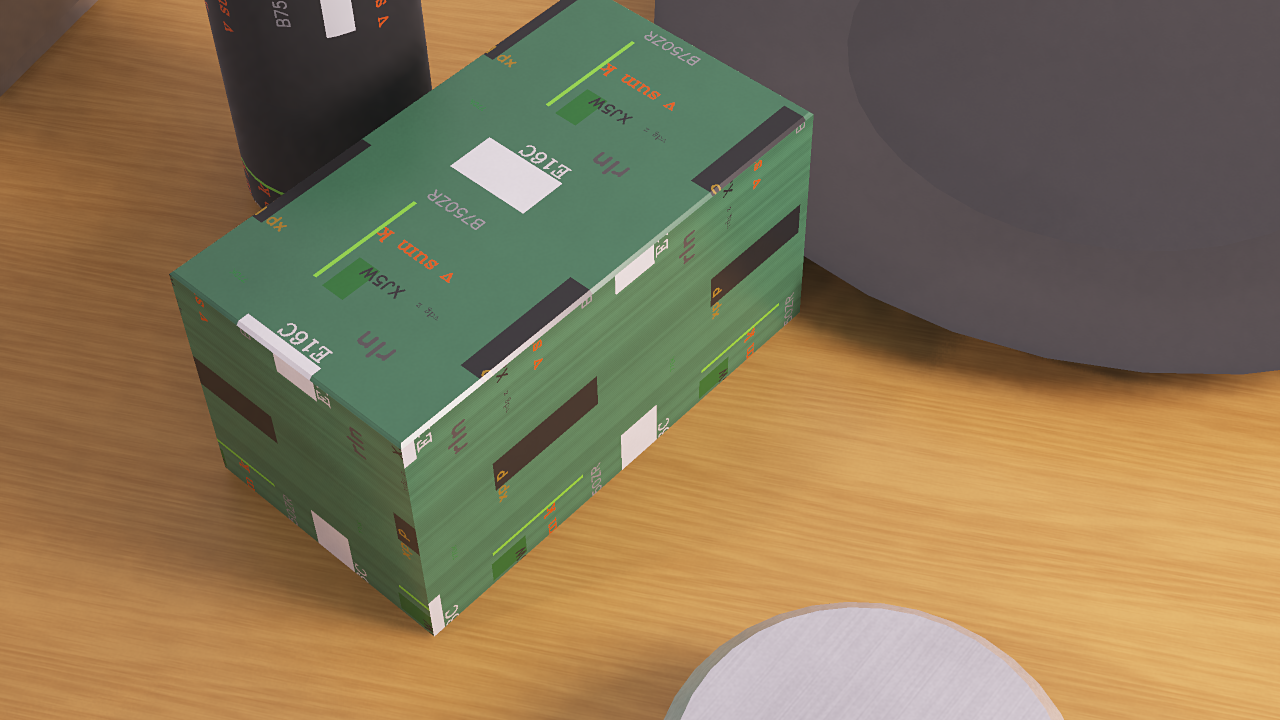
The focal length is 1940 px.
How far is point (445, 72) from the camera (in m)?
0.563
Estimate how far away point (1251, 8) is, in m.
0.570
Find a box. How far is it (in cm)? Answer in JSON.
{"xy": [500, 298], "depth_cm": 41.0}
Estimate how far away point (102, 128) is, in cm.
54.9
